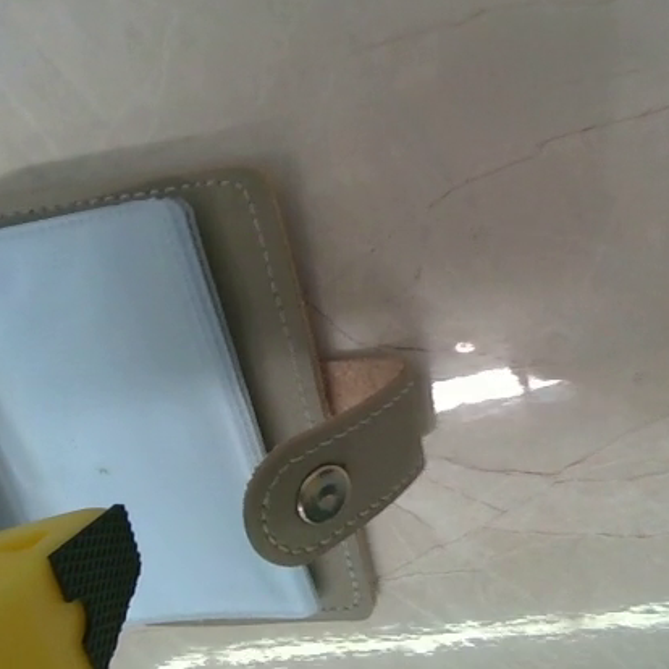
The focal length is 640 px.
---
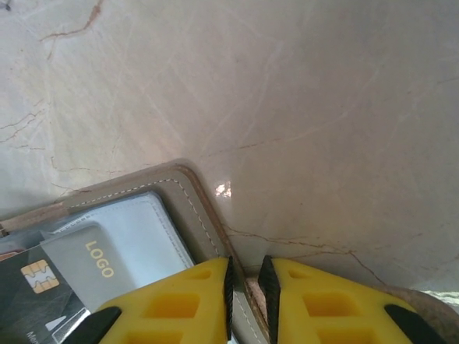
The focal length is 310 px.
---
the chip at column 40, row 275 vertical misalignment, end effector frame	down 14 mm
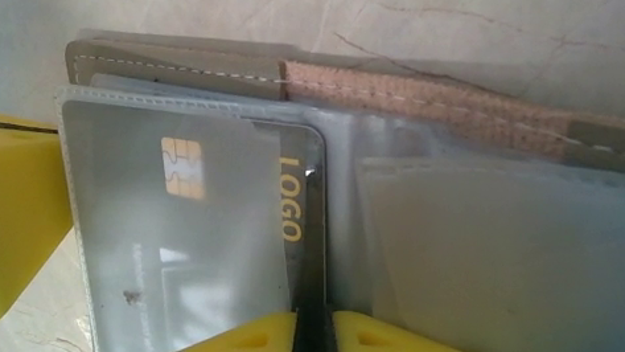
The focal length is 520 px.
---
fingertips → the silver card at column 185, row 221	31 mm
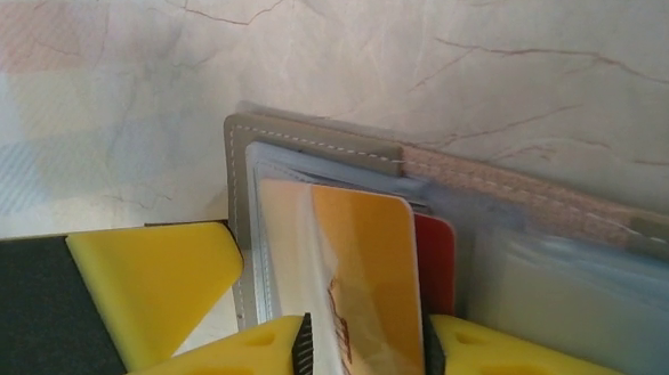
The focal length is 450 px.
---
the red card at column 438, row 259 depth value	89 mm
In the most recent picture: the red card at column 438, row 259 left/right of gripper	right
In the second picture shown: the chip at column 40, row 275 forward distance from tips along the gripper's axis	11 mm
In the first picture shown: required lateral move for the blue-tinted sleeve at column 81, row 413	left
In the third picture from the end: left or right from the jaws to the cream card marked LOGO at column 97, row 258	left
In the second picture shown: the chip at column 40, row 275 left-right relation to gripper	left
